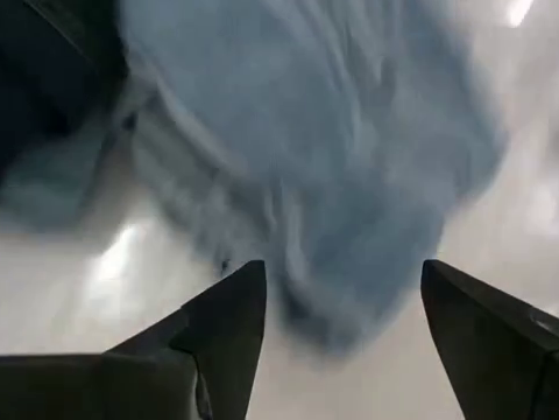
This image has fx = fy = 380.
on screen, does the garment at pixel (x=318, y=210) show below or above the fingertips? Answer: Above
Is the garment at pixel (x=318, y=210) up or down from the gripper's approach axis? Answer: Down
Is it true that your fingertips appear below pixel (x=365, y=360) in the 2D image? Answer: No
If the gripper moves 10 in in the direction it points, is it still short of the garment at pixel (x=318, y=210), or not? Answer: No
